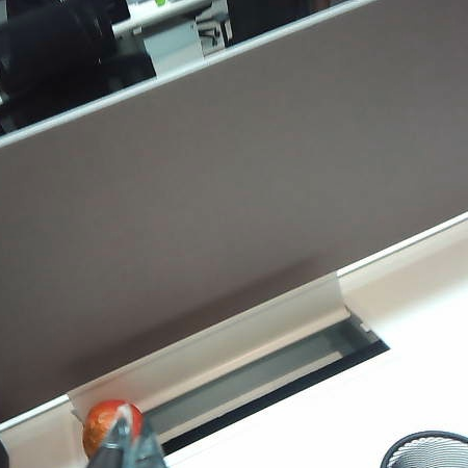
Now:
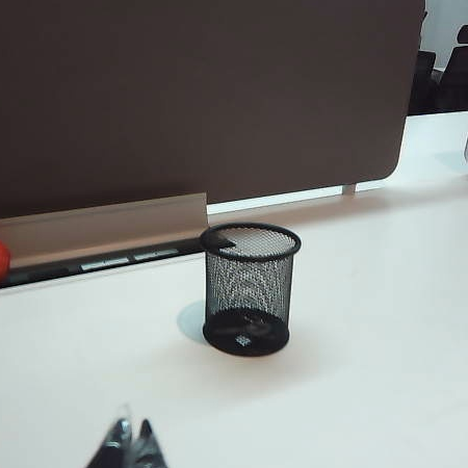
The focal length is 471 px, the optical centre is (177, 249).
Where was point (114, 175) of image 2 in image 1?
[231, 277]
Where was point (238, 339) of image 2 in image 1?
out of view
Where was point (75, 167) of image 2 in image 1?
[186, 286]
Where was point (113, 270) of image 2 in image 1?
[259, 414]
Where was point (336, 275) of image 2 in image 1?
out of view
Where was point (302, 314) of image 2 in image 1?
out of view
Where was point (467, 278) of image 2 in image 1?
out of view
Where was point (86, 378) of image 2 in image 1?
out of view
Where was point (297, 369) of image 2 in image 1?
out of view
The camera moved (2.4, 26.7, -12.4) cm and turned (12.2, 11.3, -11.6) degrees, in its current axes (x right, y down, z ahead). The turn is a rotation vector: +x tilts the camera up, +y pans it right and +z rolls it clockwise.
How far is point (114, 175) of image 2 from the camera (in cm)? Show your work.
Match in image 1: (231, 277)
Lens distortion: small
With the camera's turn undone = (231, 277) rotated by (-12.2, -11.3, 11.6) degrees = (121, 381)
Shift in y = 381 − 175 = 206 px
Pixels from centre = 381 − 249 = 132 px
Depth = (focal length × move down − pixels from centre × move ahead) ÷ shift = (471 × 26.7 − 132 × (-12.4)) ÷ 206 = (12575.7 − (-1636.8)) ÷ 206 = 14212.5 ÷ 206 = 69.0 cm
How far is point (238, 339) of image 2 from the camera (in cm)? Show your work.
Match in image 1: out of view, so can't triangulate
Estimated depth ≈ 42.8 cm
